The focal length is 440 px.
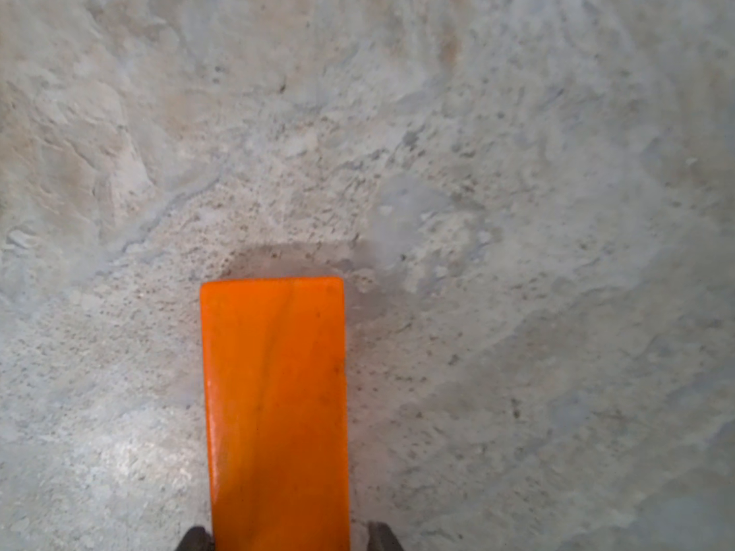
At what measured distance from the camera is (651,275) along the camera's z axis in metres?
0.109

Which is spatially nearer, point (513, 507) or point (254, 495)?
point (254, 495)

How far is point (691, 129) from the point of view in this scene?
10.8 cm

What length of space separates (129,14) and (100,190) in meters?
0.038

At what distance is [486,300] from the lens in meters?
0.105

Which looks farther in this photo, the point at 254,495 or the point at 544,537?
the point at 544,537

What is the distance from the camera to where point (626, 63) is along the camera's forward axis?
0.106 m

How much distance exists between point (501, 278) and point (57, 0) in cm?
11.7

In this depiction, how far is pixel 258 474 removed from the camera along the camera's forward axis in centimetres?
8.6

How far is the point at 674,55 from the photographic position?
107 mm

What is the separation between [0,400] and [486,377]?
0.387 feet

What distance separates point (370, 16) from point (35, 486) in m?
0.132

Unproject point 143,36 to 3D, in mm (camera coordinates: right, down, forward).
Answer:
(-51, -51, 94)

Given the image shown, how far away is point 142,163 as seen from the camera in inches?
3.76

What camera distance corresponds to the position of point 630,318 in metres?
0.109

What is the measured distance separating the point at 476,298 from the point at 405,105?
43 millimetres

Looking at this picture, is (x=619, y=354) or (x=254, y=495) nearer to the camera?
(x=254, y=495)

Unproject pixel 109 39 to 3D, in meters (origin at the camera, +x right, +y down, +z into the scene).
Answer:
(-0.059, -0.051, 0.093)

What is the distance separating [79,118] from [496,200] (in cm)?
9.6

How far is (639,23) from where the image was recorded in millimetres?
105

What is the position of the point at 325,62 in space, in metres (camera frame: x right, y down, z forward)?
(-0.010, -0.044, 0.099)
